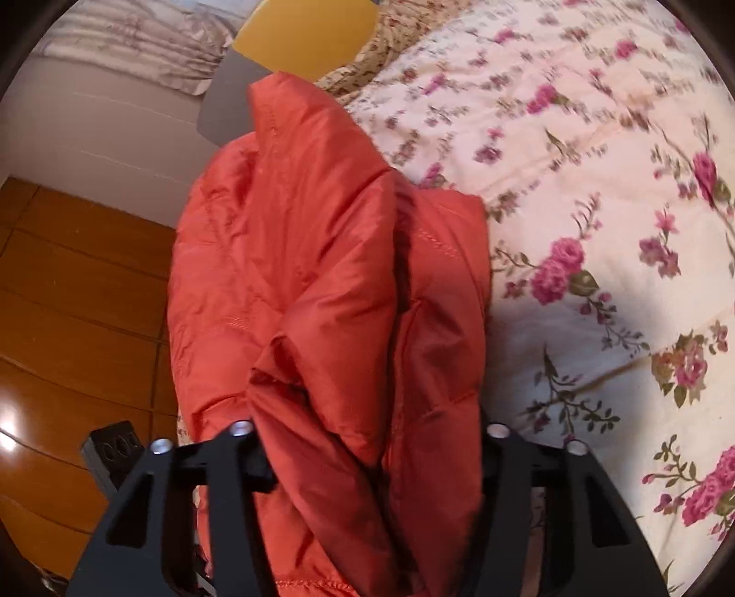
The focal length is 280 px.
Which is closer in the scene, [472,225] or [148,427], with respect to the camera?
[472,225]

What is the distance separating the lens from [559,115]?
105 mm

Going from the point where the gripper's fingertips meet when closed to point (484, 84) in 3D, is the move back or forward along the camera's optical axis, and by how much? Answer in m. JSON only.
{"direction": "forward", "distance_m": 0.022}

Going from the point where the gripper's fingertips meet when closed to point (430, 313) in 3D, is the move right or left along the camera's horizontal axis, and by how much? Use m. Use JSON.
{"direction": "right", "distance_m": 0.020}

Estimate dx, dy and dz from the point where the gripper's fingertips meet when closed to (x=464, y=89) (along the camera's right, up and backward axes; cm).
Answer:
(7.7, 21.2, -3.7)

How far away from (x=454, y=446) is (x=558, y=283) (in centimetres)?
8.1

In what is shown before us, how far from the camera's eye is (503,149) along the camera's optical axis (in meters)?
0.13

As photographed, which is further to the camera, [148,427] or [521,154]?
[148,427]

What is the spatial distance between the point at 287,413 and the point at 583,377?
108 mm

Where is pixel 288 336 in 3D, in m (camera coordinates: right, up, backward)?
(-0.024, -0.009, -0.083)

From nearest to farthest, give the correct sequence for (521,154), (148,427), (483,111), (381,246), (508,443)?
(508,443) → (381,246) → (521,154) → (483,111) → (148,427)

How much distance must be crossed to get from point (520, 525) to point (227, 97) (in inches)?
44.98

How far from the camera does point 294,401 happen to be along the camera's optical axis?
0.09 meters

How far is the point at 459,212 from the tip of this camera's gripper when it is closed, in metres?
0.10

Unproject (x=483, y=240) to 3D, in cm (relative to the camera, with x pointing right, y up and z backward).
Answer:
(5.8, 3.3, -12.9)

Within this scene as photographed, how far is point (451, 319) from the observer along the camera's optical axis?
0.309 ft

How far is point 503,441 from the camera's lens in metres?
0.07

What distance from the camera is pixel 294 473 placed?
6.7cm

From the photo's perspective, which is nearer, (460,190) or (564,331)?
(564,331)

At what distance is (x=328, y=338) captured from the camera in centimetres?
8.1

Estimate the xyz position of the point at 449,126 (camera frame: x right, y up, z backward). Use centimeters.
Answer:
(6.1, 13.5, -17.3)

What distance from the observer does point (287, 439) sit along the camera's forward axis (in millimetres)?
75

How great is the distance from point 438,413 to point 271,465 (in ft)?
0.17

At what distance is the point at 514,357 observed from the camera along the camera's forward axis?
10.9 cm

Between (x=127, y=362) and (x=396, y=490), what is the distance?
1.63 m

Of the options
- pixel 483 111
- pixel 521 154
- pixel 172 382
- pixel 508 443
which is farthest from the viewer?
pixel 172 382

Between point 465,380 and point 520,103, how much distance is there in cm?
17.5
